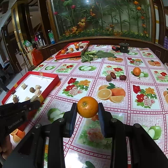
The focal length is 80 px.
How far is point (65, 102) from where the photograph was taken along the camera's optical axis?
0.239m

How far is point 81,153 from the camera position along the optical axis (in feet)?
0.398

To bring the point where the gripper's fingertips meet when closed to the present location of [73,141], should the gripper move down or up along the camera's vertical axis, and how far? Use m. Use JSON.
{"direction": "down", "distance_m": 0.092}

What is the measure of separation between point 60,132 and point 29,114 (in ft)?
0.697

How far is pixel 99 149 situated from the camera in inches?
4.90

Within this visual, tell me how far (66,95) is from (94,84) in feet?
0.343

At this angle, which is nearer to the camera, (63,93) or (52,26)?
(63,93)

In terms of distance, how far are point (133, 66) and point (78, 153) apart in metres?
0.407

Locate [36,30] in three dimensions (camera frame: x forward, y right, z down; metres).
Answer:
(1.446, -1.246, -1.413)

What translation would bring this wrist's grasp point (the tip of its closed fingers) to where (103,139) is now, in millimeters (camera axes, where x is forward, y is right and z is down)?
(13, 36, 83)

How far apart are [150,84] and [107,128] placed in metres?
0.277

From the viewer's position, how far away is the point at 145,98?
0.190 meters

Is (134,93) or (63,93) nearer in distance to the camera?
(134,93)

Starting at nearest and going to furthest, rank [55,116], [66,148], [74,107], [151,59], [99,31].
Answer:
[74,107], [66,148], [55,116], [151,59], [99,31]

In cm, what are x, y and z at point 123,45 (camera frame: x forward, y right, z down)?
(43.0, 25.4, -25.2)

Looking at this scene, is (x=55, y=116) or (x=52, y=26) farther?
(x=52, y=26)

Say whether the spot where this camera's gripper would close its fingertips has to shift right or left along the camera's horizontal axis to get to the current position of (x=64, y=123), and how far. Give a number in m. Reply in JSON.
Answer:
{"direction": "left", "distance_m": 0.026}

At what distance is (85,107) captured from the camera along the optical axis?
4.15 inches

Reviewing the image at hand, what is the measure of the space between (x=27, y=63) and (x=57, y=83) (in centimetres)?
212.9

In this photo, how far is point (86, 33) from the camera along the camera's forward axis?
118.4 centimetres

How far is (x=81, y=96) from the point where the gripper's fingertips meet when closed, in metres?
0.119

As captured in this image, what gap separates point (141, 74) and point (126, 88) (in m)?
0.128

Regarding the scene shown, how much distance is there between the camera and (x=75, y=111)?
99 millimetres

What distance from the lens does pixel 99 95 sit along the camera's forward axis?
239 millimetres

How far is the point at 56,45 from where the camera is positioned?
1380 millimetres

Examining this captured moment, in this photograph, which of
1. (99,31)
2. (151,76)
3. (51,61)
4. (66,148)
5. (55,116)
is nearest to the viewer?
(66,148)

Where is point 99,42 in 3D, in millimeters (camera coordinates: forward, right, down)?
(1141, 239, -675)
